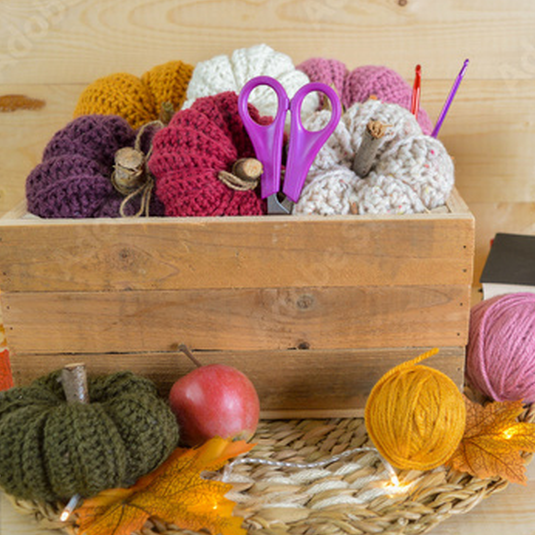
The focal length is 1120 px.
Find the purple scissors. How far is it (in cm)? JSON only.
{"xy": [296, 144], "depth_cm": 75.7}
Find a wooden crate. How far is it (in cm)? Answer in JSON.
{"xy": [241, 299], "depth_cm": 75.3}
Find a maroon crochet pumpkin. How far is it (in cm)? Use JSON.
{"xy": [82, 172], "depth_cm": 75.9}
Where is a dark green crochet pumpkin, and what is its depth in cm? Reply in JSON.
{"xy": [81, 436], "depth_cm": 67.7}
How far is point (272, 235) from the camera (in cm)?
73.5
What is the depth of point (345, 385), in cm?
78.9
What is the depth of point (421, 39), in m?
0.95
